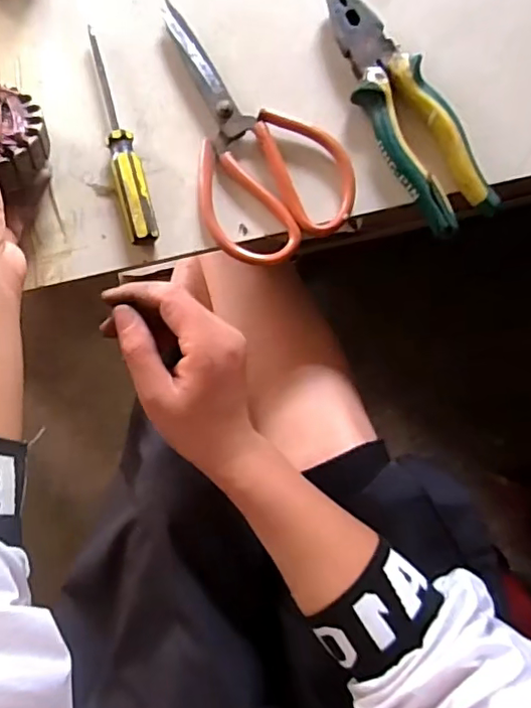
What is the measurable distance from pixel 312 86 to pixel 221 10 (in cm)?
9.0

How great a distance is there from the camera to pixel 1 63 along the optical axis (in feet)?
1.428

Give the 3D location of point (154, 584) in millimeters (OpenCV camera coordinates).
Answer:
(-82, 170, 407)

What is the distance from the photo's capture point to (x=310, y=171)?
420 millimetres

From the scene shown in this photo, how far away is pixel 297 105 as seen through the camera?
43.4cm

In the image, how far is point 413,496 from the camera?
42.7 cm

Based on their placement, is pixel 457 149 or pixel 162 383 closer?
pixel 162 383

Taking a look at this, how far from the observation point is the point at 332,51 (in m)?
0.431

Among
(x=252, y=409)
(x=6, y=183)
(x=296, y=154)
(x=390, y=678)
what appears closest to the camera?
(x=390, y=678)

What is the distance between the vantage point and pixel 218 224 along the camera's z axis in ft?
1.389

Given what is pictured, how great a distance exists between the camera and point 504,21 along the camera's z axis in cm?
44.1

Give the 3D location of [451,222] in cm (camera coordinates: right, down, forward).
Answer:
(12.6, -9.0, 40.5)

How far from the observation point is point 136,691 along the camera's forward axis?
407 mm

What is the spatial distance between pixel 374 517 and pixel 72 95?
0.382 meters

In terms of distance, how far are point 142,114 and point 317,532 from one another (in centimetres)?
32.7

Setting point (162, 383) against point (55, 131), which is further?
point (55, 131)

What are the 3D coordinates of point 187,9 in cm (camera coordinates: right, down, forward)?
(-5.9, -25.7, 43.6)

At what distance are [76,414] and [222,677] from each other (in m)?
0.539

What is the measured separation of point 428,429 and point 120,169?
597mm

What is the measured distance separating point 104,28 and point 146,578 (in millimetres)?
414

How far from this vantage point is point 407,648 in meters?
0.342

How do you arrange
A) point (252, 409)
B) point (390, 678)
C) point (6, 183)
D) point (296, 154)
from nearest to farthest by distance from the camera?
point (390, 678) → point (6, 183) → point (296, 154) → point (252, 409)

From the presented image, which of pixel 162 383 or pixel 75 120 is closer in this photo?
pixel 162 383
